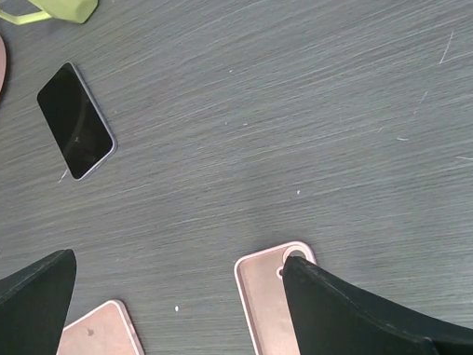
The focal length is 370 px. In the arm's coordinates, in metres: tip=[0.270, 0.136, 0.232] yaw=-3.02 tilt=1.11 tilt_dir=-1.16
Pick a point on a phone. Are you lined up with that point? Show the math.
Phone: at (86, 142)
Going straight down, the gripper lands at: (296, 274)
Gap right in the picture: about -0.253 m
Gap up in the picture: about 0.168 m
Picture right, in the arm's axes = (cos(yaw), sin(yaw)) = (cos(-3.02), sin(-3.02)) = (-0.993, -0.121)
Picture up, in the arm's axes = (-sin(yaw), cos(yaw)) = (0.121, -0.993)
Move = gap right * picture right + gap up * picture up = -0.253 * (-0.993, -0.121) + 0.168 * (0.121, -0.993) = (0.272, -0.136) m
Target = tip + move = (0.270, 0.136) + (0.272, -0.136) = (0.542, 0.000) m
Distance to move = sqrt(0.272^2 + (-0.136)^2) = 0.304 m
Lined up (within 0.02 m)? 0.304 >= 0.02, so no
